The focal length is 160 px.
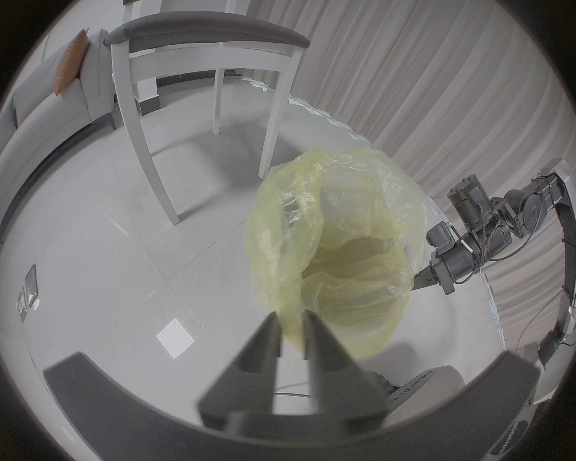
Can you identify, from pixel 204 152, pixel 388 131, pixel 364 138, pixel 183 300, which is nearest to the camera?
pixel 183 300

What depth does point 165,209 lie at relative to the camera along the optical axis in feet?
1.057

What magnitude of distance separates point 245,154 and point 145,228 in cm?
46.8

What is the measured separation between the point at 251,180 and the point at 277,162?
18.0 centimetres

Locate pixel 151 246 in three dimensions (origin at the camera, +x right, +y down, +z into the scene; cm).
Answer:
(-36.3, 4.0, 33.1)

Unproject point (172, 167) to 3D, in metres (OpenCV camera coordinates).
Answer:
(-0.427, -0.236, 0.467)

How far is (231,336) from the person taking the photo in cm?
29.7

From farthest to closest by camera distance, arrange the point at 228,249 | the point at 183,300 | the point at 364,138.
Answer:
the point at 364,138 → the point at 228,249 → the point at 183,300

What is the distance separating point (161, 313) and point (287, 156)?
732 millimetres

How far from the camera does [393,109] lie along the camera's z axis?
0.817m

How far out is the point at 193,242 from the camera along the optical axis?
37.4 cm

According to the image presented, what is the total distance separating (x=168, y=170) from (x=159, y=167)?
0.051 meters

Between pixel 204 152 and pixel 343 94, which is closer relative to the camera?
pixel 204 152

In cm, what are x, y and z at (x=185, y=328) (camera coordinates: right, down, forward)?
(-23.0, 21.7, 27.4)

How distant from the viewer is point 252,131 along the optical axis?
2.340ft

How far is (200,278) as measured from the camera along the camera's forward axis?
33.9 cm

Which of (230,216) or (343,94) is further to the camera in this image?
(343,94)

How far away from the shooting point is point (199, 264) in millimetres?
355

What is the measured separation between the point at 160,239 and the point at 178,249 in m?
0.063

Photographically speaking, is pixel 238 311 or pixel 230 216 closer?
pixel 238 311

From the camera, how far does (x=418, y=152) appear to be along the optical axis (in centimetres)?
89.0

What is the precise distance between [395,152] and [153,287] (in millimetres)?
1549

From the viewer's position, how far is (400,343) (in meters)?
0.387
